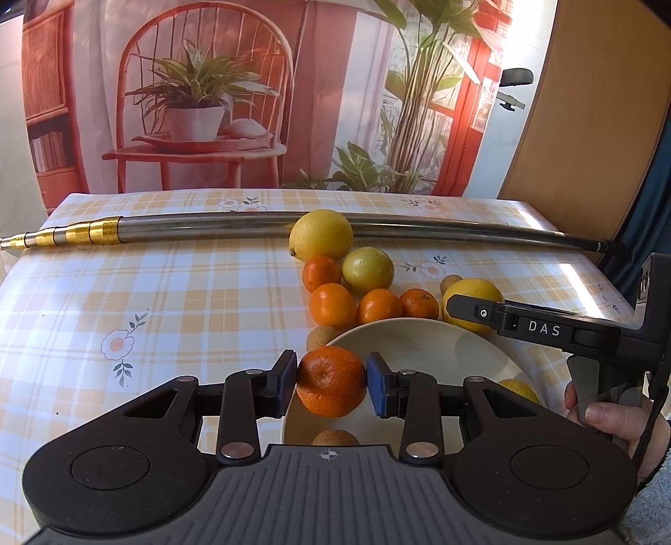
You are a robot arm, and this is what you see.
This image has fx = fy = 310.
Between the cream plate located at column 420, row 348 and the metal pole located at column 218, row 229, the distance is 23.1 centimeters.
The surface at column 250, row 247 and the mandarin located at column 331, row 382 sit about 21.9 centimeters from each other.
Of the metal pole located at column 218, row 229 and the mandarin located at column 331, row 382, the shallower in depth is the mandarin.
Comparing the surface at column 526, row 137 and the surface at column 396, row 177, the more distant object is the surface at column 396, row 177.
